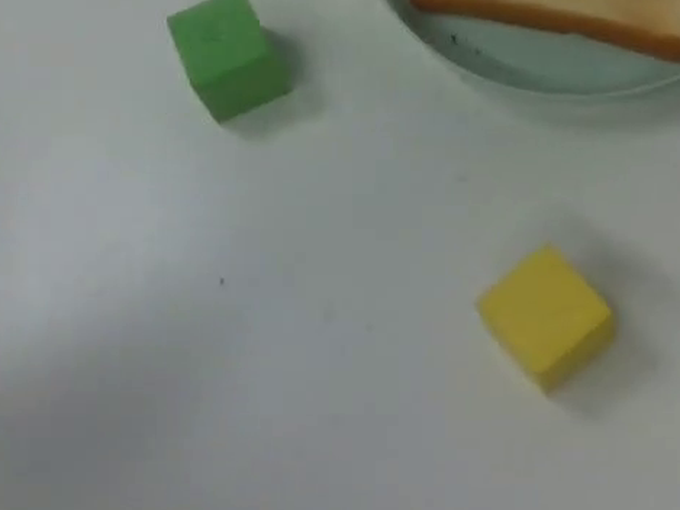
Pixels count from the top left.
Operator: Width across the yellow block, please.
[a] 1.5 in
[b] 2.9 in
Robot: [a]
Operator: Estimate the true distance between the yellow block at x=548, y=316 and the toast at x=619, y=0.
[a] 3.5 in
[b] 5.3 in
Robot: [b]
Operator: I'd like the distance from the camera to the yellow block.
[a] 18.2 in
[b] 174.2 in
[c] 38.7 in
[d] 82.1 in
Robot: [a]
